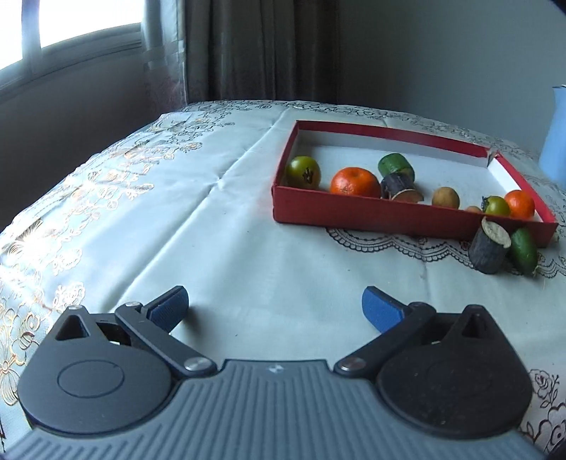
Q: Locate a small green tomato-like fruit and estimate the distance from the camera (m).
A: (497, 205), 0.192 metres
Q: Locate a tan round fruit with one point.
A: (446, 196)
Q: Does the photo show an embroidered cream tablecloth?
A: Yes
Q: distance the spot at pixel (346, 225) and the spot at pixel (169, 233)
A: Approximately 0.149 metres
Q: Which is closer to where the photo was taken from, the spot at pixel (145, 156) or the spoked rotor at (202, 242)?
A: Spoked rotor not visible
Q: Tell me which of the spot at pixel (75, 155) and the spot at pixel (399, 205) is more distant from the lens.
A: The spot at pixel (75, 155)
